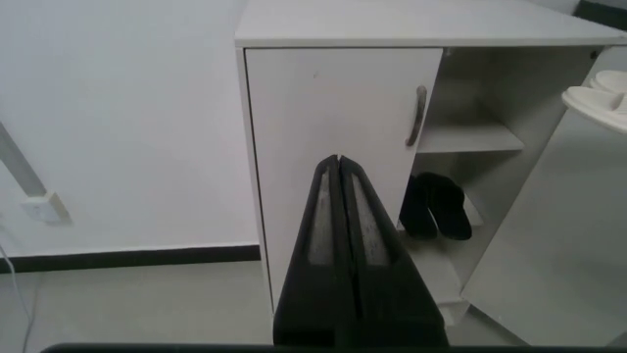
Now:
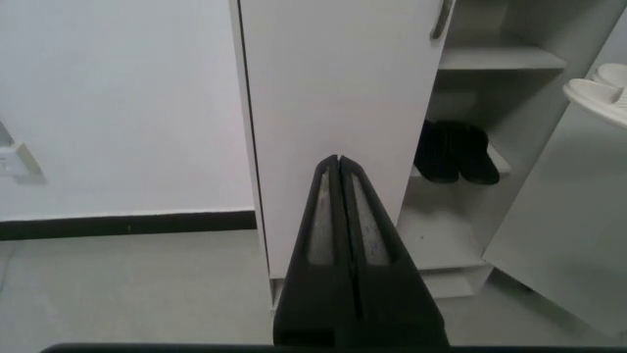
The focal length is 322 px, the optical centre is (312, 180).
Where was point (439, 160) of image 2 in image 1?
[421, 215]
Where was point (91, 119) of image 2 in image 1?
[115, 172]
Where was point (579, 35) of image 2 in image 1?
[533, 126]
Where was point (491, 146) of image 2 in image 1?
[467, 200]
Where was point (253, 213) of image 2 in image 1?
[257, 247]
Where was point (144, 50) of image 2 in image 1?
[164, 119]
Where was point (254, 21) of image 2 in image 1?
[264, 141]
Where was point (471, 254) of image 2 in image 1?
[451, 292]
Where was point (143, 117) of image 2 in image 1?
[161, 170]
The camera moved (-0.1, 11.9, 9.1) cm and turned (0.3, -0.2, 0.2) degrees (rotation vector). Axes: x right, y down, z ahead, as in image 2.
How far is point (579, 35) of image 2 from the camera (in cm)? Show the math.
Match in image 1: (533, 126)
Lens distortion: small
With the camera's turn undone = (533, 126) rotated by (-0.3, 0.2, -0.2) degrees = (534, 127)
Shift in y = 127 − 35 = 92 px
Pixels from centre = 127 − 180 = -53 px
Depth = (focal length × move down − pixels from centre × move ahead) ÷ shift = (322 × 11.9 − (-53) × 9.1) ÷ 92 = (3831.8 − (-482.3)) ÷ 92 = 4314.1 ÷ 92 = 46.9 cm
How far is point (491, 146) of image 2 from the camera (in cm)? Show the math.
Match in image 1: (467, 200)
Lens distortion: small
With the camera's turn undone = (467, 200) rotated by (-0.3, 0.2, -0.2) degrees = (469, 201)
Shift in y = 201 − 146 = 55 px
Pixels from centre = 201 − 180 = 21 px
Depth = (focal length × move down − pixels from centre × move ahead) ÷ shift = (322 × 11.9 − 21 × 9.1) ÷ 55 = (3831.8 − 191.1) ÷ 55 = 3640.7 ÷ 55 = 66.2 cm
